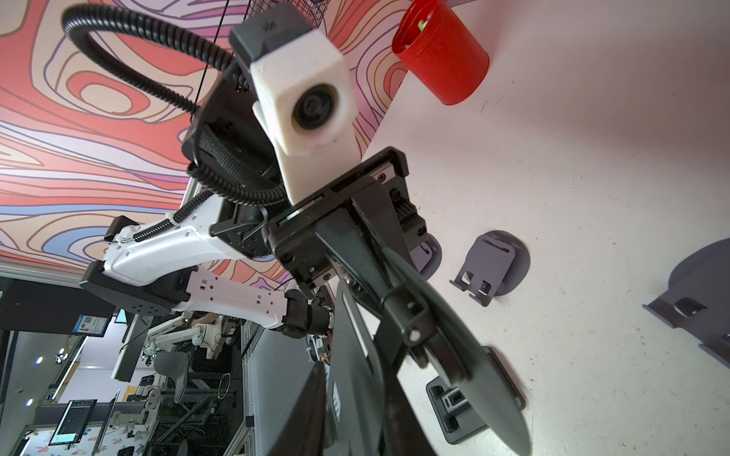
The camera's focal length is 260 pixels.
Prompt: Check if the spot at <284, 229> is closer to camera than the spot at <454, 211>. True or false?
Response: true

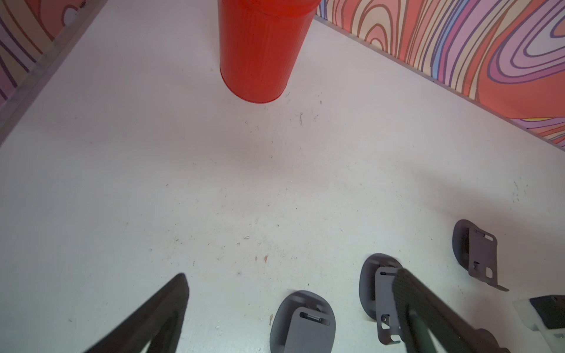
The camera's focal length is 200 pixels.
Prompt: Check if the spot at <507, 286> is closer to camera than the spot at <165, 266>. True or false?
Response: false

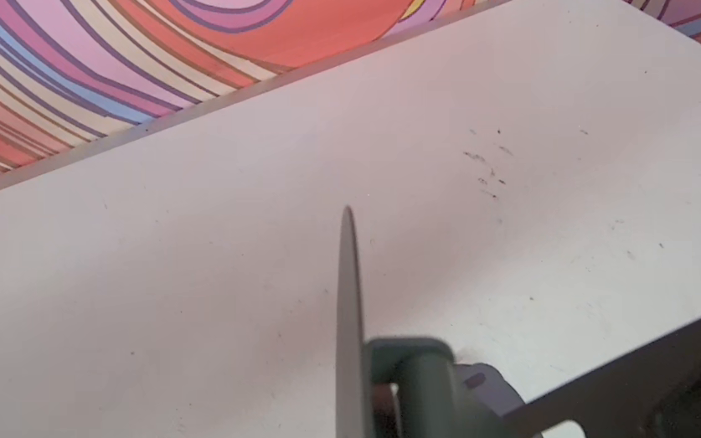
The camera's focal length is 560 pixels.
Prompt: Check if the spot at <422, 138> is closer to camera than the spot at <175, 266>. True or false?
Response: false

